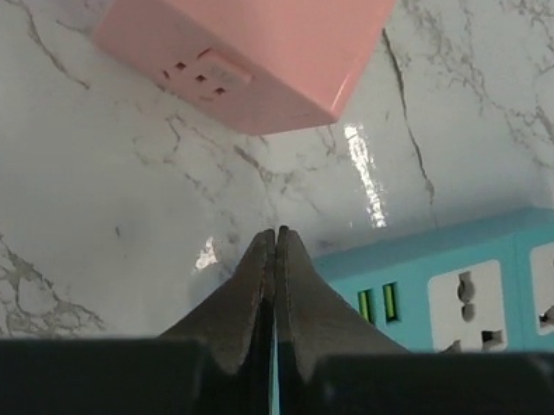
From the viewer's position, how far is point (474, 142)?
0.752ft

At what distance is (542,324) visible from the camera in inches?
8.23

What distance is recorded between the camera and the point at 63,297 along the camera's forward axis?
0.531ft

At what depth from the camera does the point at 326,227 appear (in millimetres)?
199

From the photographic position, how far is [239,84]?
133 millimetres

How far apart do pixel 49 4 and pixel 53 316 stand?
9.0 centimetres

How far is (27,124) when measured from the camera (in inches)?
6.09

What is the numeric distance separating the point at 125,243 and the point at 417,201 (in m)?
0.11

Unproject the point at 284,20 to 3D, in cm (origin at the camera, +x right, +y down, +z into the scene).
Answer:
(0.2, -4.3, 12.3)

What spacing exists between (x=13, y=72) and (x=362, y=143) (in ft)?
0.39

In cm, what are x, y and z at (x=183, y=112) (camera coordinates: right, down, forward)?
(-3.0, -3.0, 17.4)

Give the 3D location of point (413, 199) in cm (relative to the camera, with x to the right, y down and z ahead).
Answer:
(5.3, -0.3, 21.6)

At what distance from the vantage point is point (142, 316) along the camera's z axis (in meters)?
0.17

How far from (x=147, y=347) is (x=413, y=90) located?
0.646 feet

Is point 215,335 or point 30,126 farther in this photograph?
point 30,126

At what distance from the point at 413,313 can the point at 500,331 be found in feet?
0.14

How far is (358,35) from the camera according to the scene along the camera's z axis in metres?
0.13

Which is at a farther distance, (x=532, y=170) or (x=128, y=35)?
(x=532, y=170)

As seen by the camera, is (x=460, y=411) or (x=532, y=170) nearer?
(x=460, y=411)

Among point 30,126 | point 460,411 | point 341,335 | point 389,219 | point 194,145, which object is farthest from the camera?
point 389,219

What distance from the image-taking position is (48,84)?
0.513ft

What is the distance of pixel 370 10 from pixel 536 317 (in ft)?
0.45

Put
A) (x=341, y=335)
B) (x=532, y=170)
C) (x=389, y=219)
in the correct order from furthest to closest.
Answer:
(x=532, y=170), (x=389, y=219), (x=341, y=335)
